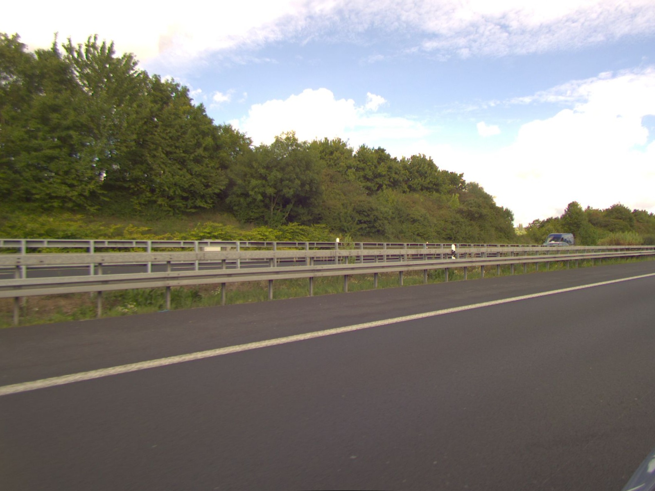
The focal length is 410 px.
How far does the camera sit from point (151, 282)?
8875 mm

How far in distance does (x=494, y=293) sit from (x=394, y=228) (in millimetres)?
33441

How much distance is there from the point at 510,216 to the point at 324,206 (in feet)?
144

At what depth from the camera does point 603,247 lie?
26.5 metres

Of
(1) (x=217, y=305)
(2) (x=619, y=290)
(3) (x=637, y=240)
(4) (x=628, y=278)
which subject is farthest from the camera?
(3) (x=637, y=240)

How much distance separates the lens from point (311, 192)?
36.4 meters

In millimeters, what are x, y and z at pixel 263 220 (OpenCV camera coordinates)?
(-5570, -2120, 36216)

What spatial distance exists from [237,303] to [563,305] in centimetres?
745

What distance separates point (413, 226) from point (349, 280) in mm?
34860

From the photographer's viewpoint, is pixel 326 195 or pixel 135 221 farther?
pixel 326 195

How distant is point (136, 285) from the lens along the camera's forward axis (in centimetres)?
872

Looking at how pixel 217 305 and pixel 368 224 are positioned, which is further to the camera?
pixel 368 224

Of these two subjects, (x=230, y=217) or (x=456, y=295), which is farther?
(x=230, y=217)

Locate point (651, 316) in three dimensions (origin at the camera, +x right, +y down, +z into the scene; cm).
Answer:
(650, 136, 786)

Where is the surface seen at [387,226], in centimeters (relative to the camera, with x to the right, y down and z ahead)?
(642, -192, 4325)

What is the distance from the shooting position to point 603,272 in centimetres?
1817

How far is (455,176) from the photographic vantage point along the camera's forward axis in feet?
220

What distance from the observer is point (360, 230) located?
41.3m

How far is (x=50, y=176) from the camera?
27.3 metres

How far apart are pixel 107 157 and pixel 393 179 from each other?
32727 millimetres

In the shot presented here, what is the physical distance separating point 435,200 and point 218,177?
31206 millimetres

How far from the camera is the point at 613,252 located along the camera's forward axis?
26615 mm

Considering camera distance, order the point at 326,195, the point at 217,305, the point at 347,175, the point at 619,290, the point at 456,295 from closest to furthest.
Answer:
the point at 217,305 → the point at 456,295 → the point at 619,290 → the point at 326,195 → the point at 347,175
